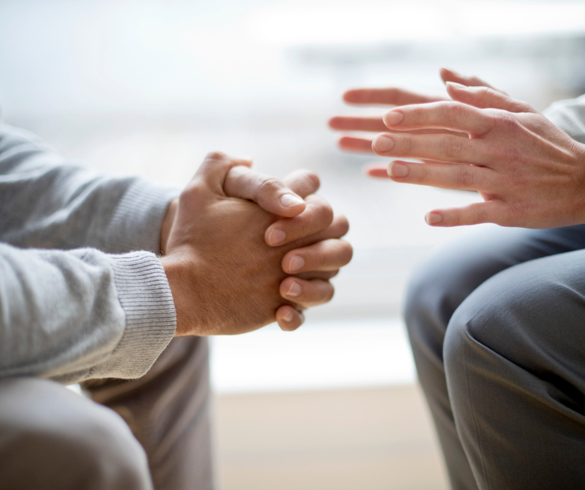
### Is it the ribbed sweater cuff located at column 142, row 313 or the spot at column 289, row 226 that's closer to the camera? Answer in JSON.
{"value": "ribbed sweater cuff located at column 142, row 313"}

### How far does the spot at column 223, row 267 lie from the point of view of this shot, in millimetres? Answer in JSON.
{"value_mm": 629}

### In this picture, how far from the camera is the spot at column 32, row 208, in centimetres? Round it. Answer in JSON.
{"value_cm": 68}

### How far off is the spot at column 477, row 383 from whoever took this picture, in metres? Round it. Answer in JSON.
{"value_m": 0.55}

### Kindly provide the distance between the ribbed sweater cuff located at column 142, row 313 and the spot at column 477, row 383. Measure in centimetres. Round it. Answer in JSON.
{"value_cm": 27}

